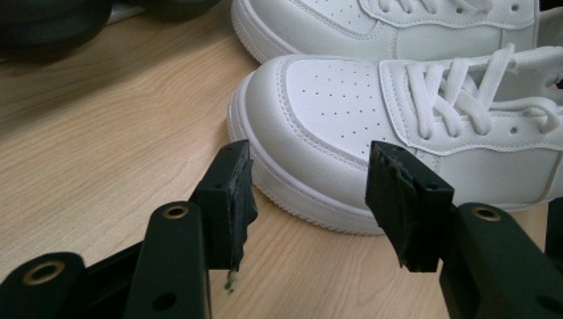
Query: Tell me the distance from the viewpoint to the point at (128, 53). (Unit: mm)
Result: 184
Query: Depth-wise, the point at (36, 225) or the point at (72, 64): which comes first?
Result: point at (36, 225)
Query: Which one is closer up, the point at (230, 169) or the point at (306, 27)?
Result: point at (230, 169)
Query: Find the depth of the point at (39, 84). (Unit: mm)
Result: 155
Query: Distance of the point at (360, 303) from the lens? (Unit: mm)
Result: 167
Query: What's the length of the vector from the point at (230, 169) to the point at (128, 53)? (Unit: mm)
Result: 148
